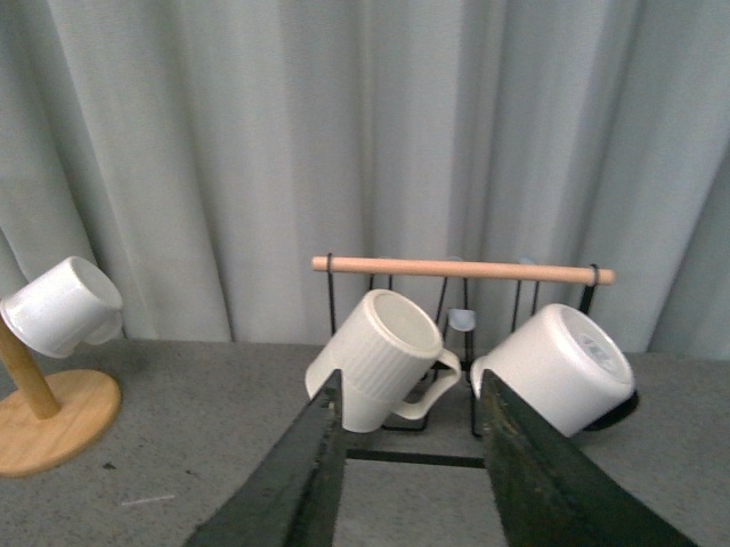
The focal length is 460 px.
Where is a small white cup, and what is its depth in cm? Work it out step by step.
Pixel: (66, 308)
Edges: (42, 275), (83, 340)
Apparent size = sqrt((83 - 42)^2 + (340 - 275)^2) = 77 px
True size ≈ 6.7 cm
Depth = focal length * true size / apparent size = 460 * 6.7 / 77 = 40.0 cm
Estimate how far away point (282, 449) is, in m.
0.073
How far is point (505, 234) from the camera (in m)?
0.515
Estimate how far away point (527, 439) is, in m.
0.076
